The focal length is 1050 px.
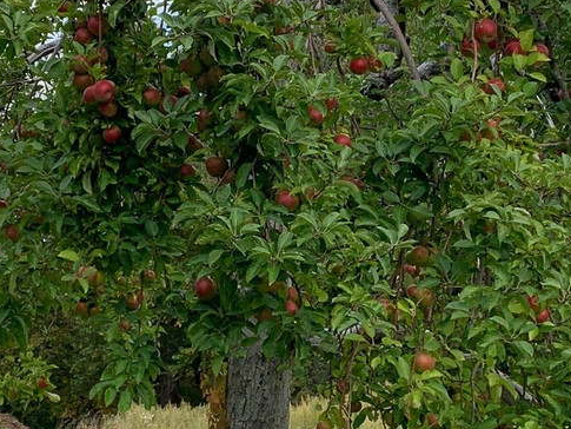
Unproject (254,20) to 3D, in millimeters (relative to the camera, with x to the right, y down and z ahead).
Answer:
(-89, -560, 3028)

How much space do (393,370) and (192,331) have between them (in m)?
0.55

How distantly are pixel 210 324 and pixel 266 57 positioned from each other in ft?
2.47

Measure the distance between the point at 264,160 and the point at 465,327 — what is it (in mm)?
717

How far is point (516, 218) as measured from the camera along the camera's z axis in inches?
101

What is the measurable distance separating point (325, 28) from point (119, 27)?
735 mm

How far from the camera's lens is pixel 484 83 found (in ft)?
9.82

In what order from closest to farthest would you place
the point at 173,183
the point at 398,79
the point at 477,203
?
the point at 477,203 < the point at 173,183 < the point at 398,79

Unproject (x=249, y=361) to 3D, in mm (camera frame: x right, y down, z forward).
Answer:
(-168, 664, 4800)

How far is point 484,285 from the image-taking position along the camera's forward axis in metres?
2.85

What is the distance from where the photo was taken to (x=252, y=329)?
9.59 feet

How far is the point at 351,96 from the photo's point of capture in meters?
2.93

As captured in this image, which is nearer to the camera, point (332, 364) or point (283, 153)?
point (283, 153)

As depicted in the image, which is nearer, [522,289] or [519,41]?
[522,289]

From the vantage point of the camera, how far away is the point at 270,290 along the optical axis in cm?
281

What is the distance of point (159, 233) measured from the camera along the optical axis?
3.12 m

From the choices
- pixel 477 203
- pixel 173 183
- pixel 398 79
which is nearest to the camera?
pixel 477 203

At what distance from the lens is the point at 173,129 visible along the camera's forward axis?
2.94 meters

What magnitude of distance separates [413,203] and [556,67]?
42.1 inches

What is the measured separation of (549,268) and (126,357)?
1.20m

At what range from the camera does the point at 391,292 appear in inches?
103

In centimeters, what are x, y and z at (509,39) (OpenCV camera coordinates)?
(71, -56, 341)

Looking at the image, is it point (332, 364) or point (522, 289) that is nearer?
point (522, 289)
